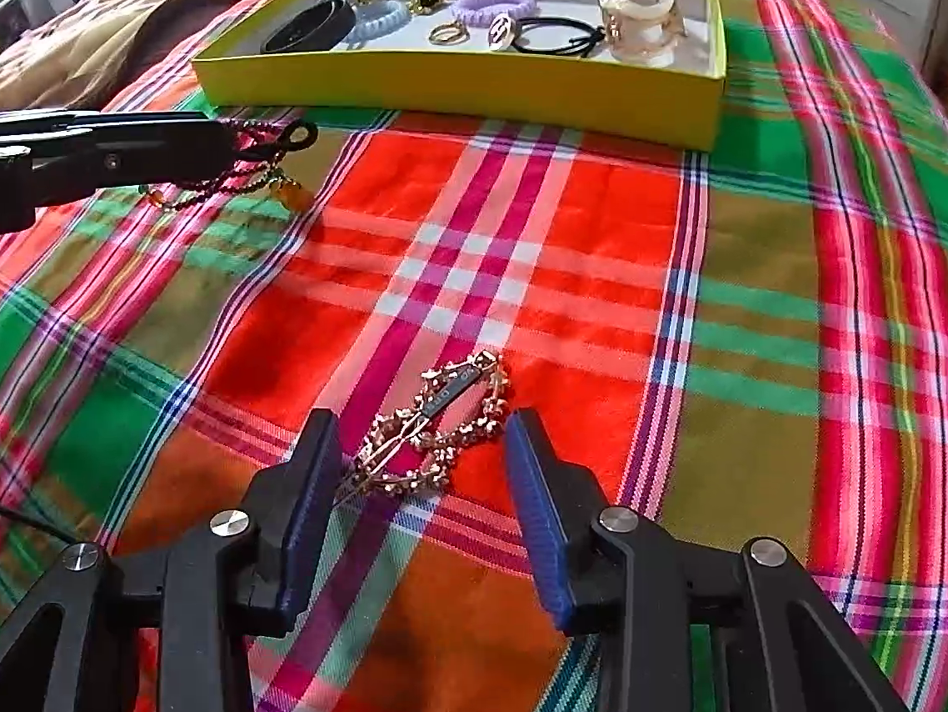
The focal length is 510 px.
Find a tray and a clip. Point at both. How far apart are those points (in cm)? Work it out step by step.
Tray: at (465, 93), depth ≈ 20.2 cm
Clip: at (435, 435), depth ≈ 12.9 cm
Difference across the image ≈ 12.1 cm
Depth difference = 20.2 - 12.9 = 7.3 cm
Straight-line distance = √(difference across the image² + depth difference²) = √(12.1² + 7.3²) = 14.1 cm
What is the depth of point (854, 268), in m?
0.12
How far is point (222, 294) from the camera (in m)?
0.18
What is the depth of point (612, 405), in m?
0.12
